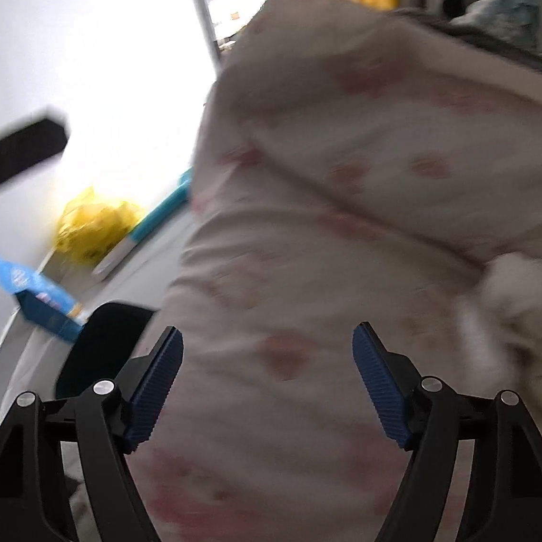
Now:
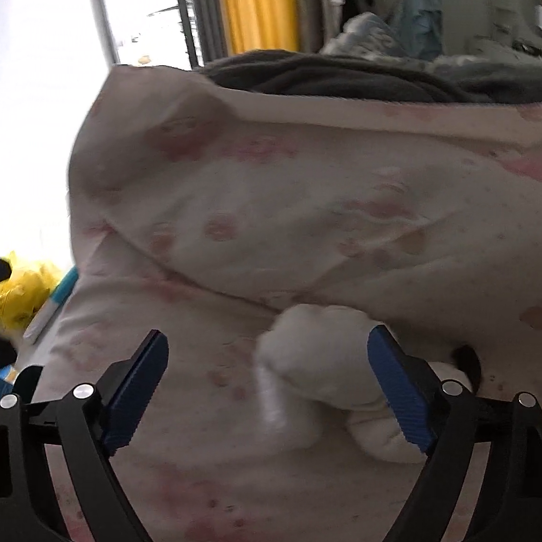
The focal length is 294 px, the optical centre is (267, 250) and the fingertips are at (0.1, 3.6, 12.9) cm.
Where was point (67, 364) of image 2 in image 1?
[207, 299]
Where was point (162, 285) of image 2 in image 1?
[339, 219]
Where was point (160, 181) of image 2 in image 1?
[339, 110]
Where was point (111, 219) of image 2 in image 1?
[270, 143]
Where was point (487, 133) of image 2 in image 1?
out of view
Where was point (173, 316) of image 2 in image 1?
[357, 254]
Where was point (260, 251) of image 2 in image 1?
[476, 195]
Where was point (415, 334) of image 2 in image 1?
out of view
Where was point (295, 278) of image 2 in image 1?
[505, 227]
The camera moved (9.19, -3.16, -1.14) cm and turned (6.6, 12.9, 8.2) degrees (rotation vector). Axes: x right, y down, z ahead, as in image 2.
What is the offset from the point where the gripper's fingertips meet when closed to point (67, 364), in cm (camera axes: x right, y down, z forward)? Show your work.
Match in image 1: (207, 299)
Lens distortion: too large to triangulate
Depth ≈ 19.2 cm
Right of the camera ≈ -17.0 cm
Down from the camera ≈ 9.7 cm
From the fingertips = (right, down, depth) - fingertips = (-17.0, 9.7, 19.2) - (0.1, 3.6, 12.9) = (-17.1, 6.1, 6.3) cm
Would the fingertips close on that exact spot? no
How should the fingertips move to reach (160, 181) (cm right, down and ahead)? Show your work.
Match in image 1: (339, 110)
Lens distortion: too large to triangulate
Depth ≈ 25.5 cm
Right of the camera ≈ -10.0 cm
Down from the camera ≈ -6.4 cm
From the fingertips = (right, down, depth) - fingertips = (-10.0, -6.4, 25.5) - (0.1, 3.6, 12.9) = (-10.1, -10.0, 12.6) cm
Would the fingertips close on that exact spot? no
